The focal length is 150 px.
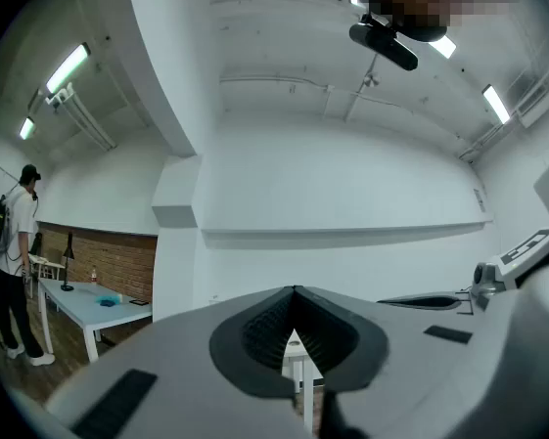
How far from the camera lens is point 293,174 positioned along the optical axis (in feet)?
4.403

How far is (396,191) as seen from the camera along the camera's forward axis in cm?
129.1

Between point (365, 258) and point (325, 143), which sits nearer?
point (365, 258)

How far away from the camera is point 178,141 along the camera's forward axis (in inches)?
41.17

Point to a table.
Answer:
(93, 312)

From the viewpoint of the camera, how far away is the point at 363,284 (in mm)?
1155

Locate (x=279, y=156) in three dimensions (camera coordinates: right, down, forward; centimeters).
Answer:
(4.2, -63.1, 141.6)

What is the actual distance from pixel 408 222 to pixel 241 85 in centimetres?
241.5

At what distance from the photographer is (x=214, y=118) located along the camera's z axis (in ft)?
4.768

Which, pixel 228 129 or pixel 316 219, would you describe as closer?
pixel 316 219

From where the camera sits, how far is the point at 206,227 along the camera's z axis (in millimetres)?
1181

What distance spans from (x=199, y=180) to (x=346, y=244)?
1.433 meters

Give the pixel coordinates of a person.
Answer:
[11,260]

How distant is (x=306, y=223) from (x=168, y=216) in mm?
1143

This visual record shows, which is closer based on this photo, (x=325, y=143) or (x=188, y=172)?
(x=188, y=172)

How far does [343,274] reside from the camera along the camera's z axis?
119.4 centimetres

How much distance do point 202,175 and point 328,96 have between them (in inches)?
66.41

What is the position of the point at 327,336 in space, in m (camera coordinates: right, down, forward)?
(0.027, 0.063, 0.064)

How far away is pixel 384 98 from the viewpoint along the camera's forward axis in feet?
4.069
